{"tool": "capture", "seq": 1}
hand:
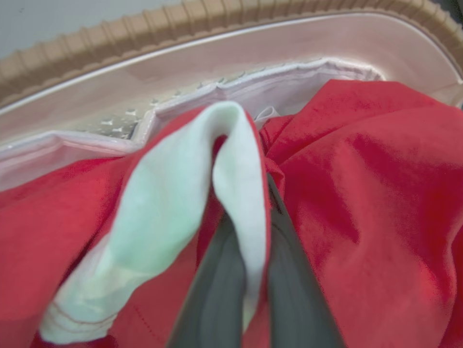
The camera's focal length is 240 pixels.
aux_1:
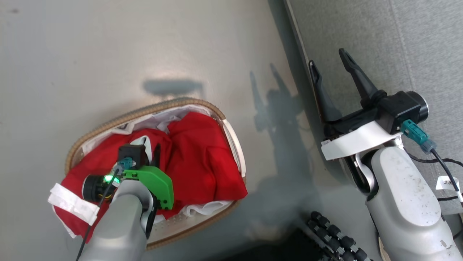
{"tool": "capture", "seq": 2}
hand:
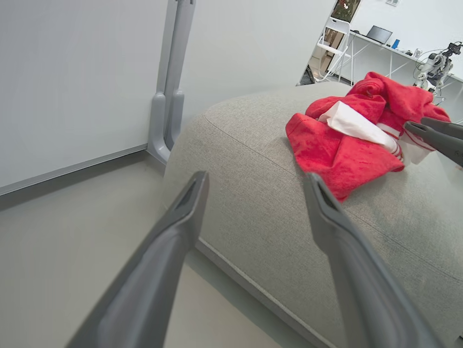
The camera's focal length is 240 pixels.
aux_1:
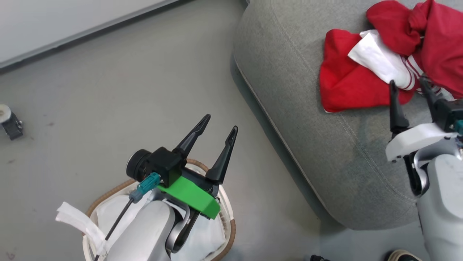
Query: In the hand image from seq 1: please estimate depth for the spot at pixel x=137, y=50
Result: 0.085 meters
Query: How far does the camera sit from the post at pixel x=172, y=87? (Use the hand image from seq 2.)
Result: 0.665 meters
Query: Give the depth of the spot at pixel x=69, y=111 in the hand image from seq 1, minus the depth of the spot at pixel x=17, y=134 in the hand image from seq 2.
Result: -0.342 meters
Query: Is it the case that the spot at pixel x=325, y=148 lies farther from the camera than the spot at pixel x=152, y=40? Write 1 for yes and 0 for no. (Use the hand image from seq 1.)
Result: 1
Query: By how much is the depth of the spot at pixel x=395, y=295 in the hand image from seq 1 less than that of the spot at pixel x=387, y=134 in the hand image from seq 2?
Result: 0.232 meters
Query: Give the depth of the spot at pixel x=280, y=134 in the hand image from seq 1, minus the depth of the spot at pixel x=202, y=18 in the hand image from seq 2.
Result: -0.470 meters
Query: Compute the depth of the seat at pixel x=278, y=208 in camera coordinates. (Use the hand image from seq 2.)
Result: 0.349 meters
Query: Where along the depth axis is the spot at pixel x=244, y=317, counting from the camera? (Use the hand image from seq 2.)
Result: 0.489 meters
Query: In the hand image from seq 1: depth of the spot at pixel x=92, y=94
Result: 0.095 meters
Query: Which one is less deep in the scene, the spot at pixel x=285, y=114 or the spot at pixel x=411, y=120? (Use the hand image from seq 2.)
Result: The spot at pixel x=411, y=120
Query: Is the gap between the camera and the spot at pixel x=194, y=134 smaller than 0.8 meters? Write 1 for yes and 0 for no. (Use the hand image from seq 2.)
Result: 1
